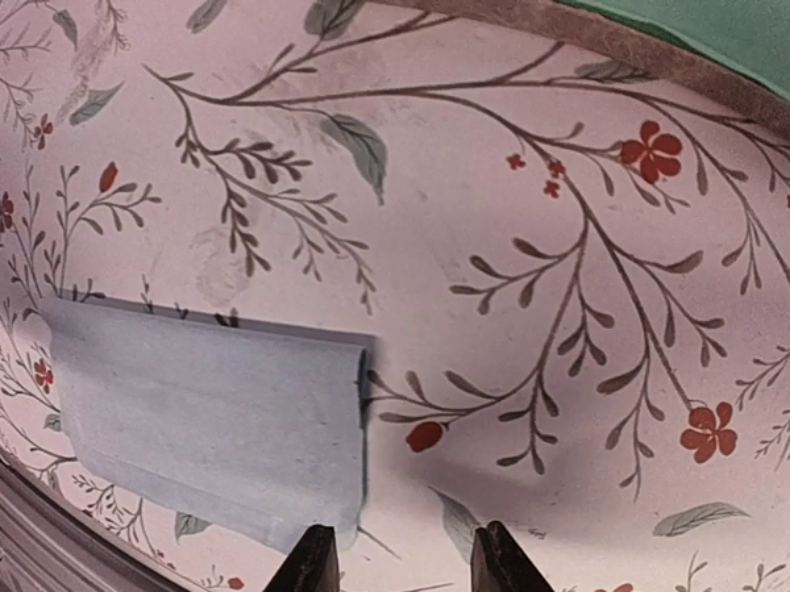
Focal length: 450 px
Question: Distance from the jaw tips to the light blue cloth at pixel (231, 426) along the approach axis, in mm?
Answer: About 40 mm.

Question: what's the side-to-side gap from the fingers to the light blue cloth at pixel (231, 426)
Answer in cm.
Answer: 5.3 cm left.

